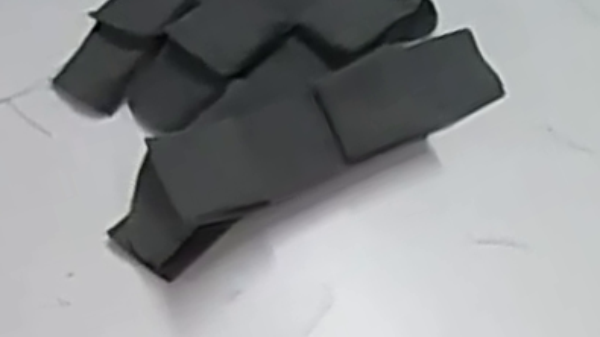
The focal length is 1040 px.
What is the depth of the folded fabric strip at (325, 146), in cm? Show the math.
Endpoints: (111, 239), (476, 41)
Physical size ≈ 20.0 cm
Size in pixels = √((476 - 111)² + (239 - 41)²) = 415 px
Depth = focal length × physical size / size in pixels = 1040 × 20.0 / 415 = 50.1 cm
